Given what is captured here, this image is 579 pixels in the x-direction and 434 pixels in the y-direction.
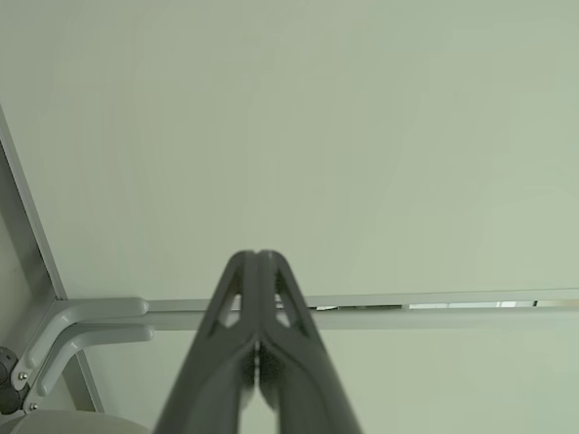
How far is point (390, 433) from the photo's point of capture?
1.108m

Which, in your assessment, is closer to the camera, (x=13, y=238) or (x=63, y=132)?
(x=63, y=132)

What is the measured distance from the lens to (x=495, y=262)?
87.9cm

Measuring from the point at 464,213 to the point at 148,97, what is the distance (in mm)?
545

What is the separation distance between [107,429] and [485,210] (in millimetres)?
690

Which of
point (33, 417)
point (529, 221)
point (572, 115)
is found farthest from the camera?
point (529, 221)

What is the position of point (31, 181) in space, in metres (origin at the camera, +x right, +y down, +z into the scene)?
(-0.436, -0.061, 0.769)

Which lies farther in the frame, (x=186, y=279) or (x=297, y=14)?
(x=186, y=279)

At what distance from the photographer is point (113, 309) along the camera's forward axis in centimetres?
89.1

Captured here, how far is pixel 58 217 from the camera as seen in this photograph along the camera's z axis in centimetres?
80.5

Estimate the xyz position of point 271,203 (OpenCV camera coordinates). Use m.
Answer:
(-0.030, -0.023, 0.806)

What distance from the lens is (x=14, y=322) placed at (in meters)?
0.828

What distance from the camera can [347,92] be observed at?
0.719 meters

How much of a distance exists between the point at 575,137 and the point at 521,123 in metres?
0.088

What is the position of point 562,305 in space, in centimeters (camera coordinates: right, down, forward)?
(51.9, 17.0, 94.2)

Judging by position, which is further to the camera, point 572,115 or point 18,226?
point 18,226

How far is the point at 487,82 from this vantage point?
0.717 m

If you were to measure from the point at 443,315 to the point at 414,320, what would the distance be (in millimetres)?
55

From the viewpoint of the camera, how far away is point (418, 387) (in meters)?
1.034

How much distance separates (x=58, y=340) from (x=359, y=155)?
670 mm

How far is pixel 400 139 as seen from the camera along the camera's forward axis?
75.7 centimetres

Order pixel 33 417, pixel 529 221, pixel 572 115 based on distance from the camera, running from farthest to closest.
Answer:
pixel 529 221 > pixel 572 115 > pixel 33 417

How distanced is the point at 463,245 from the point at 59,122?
0.706m
